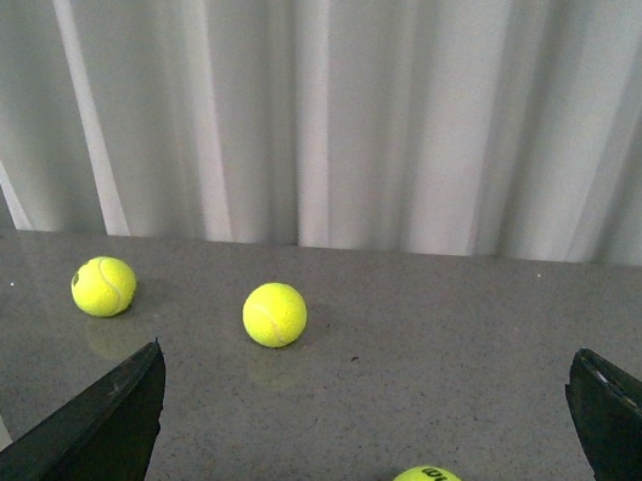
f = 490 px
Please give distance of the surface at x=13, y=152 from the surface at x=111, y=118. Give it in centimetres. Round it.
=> 17 centimeters.
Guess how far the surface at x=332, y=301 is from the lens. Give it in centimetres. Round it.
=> 60 centimeters.
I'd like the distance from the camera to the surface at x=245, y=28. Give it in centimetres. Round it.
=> 59 centimeters.
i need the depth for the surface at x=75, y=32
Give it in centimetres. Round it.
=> 58 centimeters.
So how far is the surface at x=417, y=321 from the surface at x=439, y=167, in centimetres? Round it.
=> 22 centimeters.
